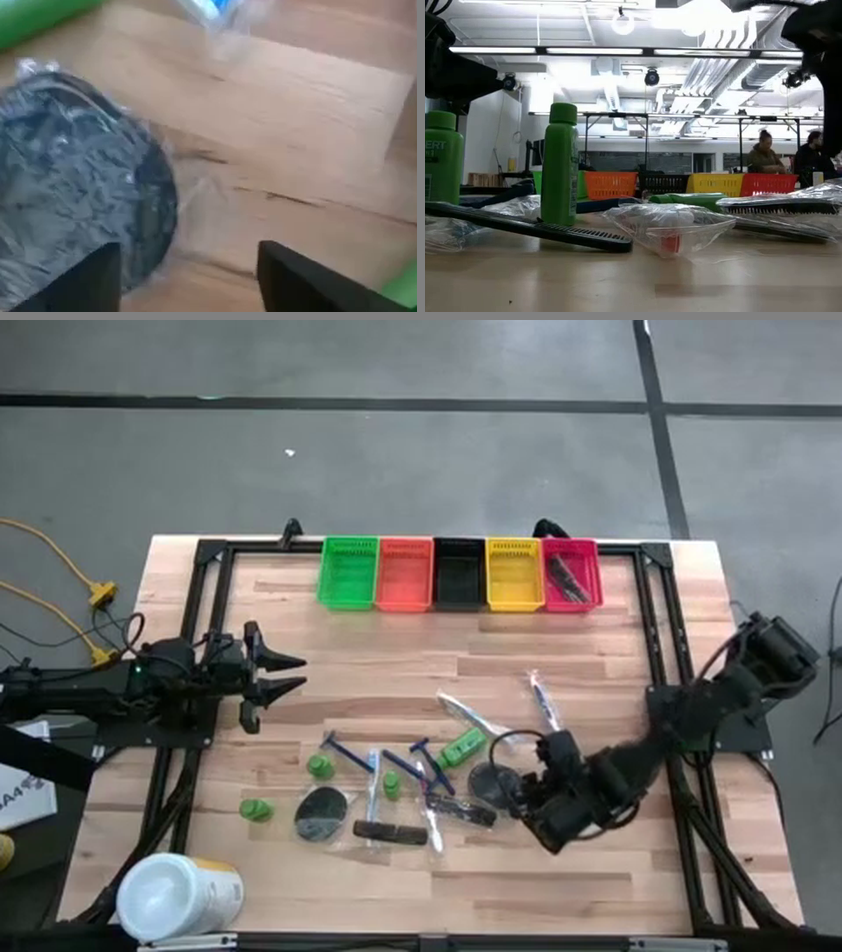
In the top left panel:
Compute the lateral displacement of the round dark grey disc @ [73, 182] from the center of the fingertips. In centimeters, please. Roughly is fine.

left by 4

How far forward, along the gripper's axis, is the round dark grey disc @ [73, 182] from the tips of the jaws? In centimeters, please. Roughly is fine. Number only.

4

